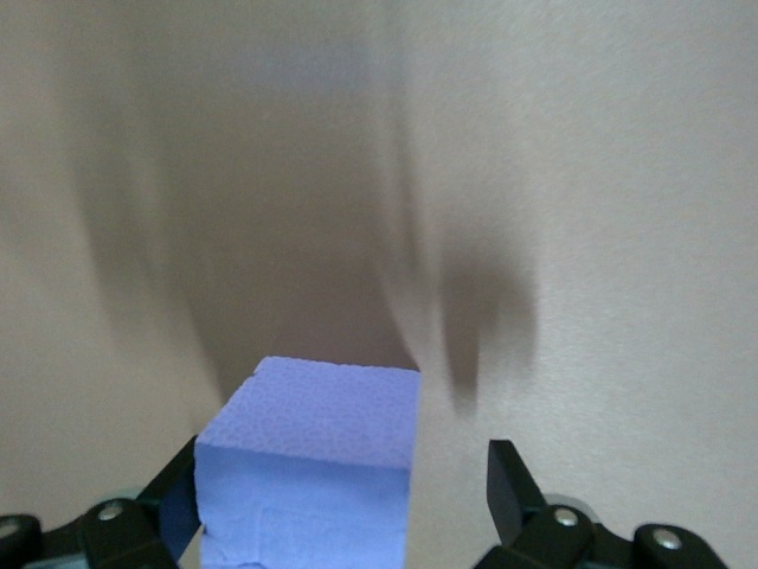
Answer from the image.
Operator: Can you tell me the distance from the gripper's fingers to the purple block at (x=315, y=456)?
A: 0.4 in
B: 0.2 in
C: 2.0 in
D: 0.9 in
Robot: C
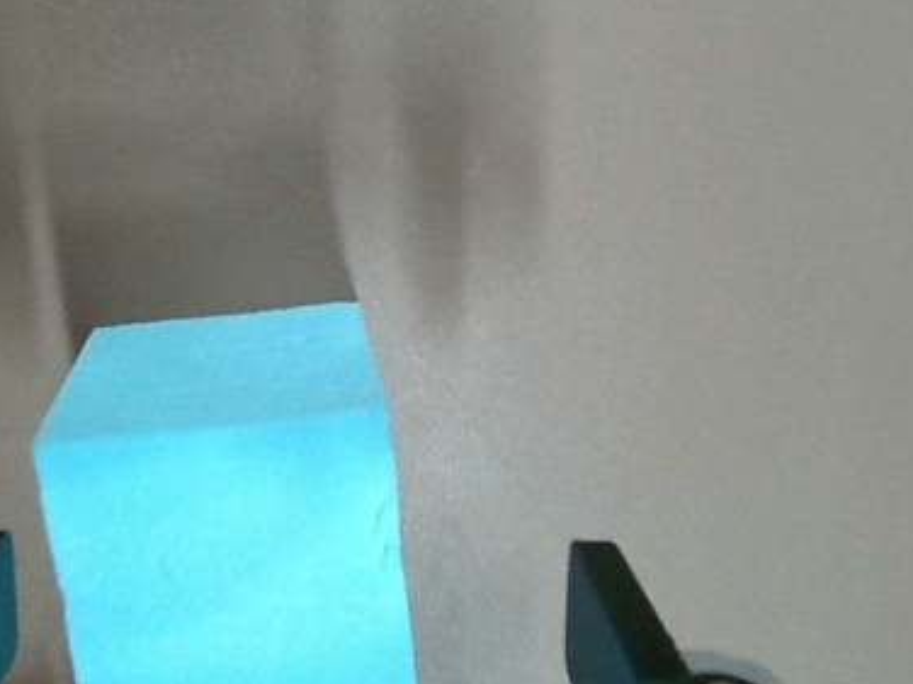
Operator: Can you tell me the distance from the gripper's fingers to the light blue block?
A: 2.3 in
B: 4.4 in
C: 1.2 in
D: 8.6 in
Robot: C
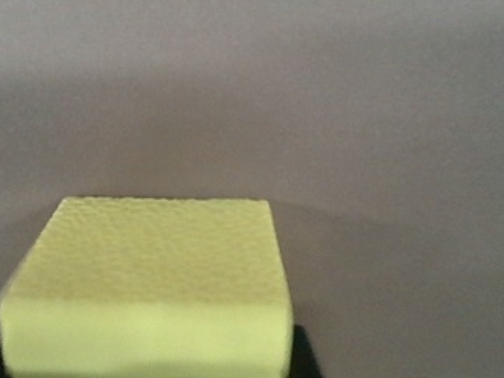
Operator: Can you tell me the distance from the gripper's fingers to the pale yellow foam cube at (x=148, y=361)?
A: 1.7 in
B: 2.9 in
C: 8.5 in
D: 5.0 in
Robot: A
